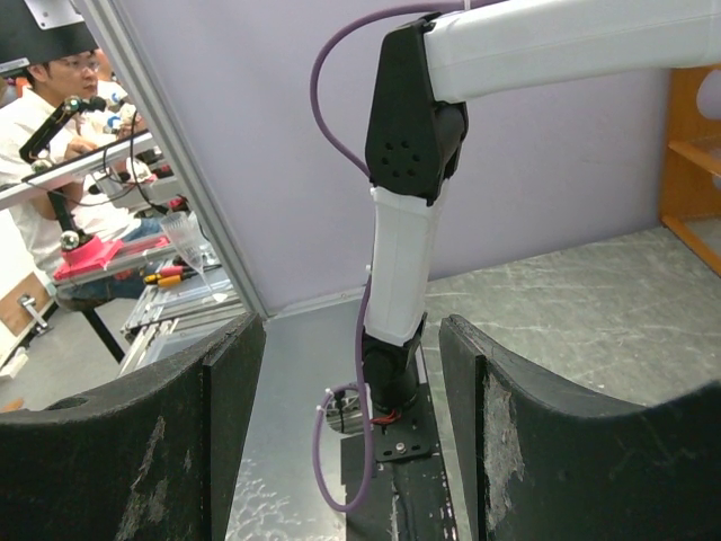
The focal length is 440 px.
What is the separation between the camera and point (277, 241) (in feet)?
2.654

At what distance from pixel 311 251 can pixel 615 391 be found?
1.737 ft

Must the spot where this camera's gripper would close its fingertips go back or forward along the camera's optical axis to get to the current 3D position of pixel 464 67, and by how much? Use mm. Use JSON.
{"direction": "forward", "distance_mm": 153}

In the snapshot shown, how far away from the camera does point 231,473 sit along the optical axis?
0.381ft

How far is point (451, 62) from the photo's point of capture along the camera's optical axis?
305 millimetres

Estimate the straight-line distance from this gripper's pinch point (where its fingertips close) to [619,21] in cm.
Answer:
23.9

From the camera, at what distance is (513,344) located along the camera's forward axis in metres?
0.647

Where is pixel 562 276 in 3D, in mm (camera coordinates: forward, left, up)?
(741, -325, -16)

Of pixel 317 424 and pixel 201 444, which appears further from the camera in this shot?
pixel 317 424

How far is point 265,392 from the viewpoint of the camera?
69.6cm

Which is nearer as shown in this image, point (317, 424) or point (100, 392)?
point (100, 392)

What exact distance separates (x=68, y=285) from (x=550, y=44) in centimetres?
143.8

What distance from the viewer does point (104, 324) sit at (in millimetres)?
1635

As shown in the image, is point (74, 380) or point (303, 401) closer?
point (303, 401)

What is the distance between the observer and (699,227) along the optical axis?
2.458 ft

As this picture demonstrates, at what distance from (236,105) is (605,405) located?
72.0cm

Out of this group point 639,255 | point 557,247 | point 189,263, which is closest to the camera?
point 639,255

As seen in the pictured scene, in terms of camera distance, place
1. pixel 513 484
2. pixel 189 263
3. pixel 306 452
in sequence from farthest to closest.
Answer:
pixel 189 263, pixel 306 452, pixel 513 484

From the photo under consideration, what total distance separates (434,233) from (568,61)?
187 mm

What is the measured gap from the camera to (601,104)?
0.692 meters

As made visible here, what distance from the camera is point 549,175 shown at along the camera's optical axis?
75.1cm

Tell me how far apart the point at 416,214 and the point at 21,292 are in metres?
3.346

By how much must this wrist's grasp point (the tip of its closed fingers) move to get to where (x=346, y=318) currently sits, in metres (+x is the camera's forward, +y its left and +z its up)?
(0.650, 0.038, -0.075)

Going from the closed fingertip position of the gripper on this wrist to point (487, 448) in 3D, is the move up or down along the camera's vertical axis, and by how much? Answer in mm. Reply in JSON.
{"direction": "down", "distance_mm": 21}

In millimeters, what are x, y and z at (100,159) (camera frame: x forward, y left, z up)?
(860, 526, 211)

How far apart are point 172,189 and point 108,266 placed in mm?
536

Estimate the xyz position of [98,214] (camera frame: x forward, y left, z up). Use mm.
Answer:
(1415, 871, 170)
